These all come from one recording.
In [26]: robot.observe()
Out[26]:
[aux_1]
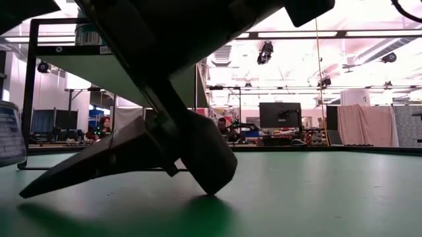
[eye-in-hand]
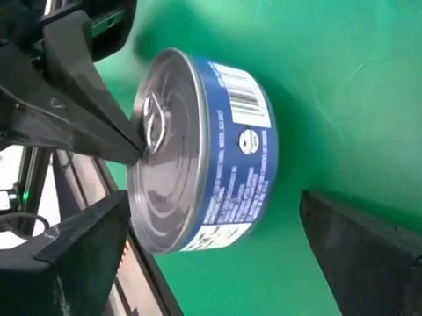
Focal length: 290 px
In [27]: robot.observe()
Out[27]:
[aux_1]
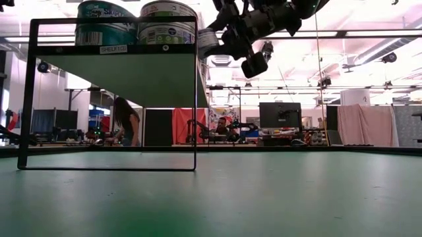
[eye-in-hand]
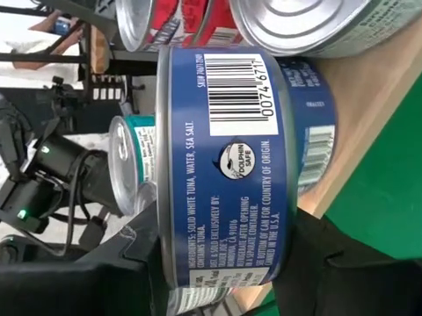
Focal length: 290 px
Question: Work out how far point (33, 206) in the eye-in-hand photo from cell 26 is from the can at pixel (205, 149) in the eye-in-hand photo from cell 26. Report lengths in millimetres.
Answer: 434

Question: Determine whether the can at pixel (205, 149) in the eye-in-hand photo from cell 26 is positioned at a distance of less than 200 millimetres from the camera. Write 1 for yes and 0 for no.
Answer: 1

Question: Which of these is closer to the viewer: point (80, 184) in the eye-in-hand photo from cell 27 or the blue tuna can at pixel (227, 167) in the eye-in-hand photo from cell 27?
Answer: blue tuna can at pixel (227, 167) in the eye-in-hand photo from cell 27

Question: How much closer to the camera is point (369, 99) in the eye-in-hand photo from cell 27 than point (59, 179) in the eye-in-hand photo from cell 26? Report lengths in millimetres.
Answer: 2459

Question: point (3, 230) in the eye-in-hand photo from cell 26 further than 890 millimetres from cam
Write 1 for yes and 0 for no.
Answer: 0

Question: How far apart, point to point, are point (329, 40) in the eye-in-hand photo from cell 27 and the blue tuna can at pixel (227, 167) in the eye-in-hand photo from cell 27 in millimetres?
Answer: 64

